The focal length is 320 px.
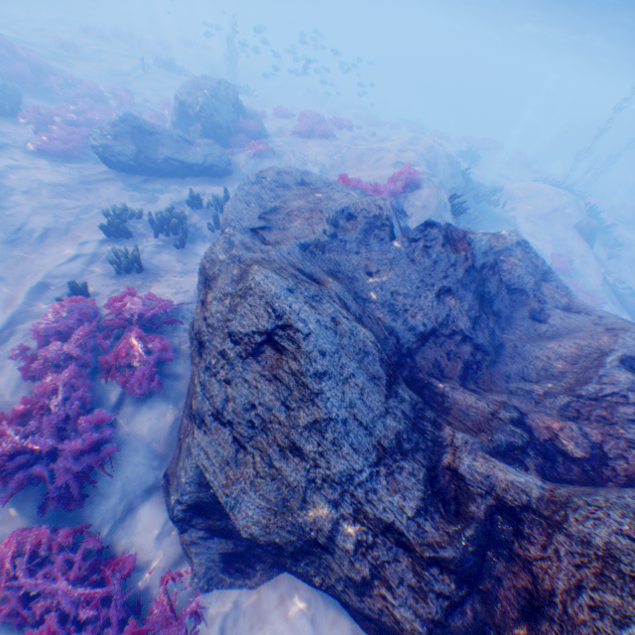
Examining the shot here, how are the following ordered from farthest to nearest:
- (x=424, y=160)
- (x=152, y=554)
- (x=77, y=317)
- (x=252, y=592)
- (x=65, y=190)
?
1. (x=424, y=160)
2. (x=65, y=190)
3. (x=77, y=317)
4. (x=152, y=554)
5. (x=252, y=592)

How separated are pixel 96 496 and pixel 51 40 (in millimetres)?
30547

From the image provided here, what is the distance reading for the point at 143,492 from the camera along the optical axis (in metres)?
5.54

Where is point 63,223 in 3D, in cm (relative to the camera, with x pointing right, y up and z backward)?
(-779, 288, -976)

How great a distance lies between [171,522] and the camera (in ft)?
17.5

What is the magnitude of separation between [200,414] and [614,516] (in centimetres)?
492

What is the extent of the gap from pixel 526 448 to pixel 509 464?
0.88 metres

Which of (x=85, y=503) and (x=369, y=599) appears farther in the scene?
(x=85, y=503)

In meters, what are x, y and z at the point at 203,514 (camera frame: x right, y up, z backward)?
(-1.71, -2.97, -4.79)

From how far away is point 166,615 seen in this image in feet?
14.5

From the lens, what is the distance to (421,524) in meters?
3.55

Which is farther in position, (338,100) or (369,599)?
(338,100)

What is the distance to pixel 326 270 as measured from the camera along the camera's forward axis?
19.7ft

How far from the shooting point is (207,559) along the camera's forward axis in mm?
4832

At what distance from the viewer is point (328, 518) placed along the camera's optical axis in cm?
379

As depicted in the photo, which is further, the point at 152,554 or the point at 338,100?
the point at 338,100

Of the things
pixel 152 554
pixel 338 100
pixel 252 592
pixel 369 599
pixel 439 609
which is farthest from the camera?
pixel 338 100

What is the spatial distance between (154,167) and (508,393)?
46.0ft

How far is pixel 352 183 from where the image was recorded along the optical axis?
1058 cm

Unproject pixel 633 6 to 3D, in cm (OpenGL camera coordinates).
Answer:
(1998, 1967, -2008)

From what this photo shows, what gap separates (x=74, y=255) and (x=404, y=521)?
10.5 m

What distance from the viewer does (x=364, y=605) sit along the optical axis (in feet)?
11.8

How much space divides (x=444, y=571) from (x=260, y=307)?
12.4ft
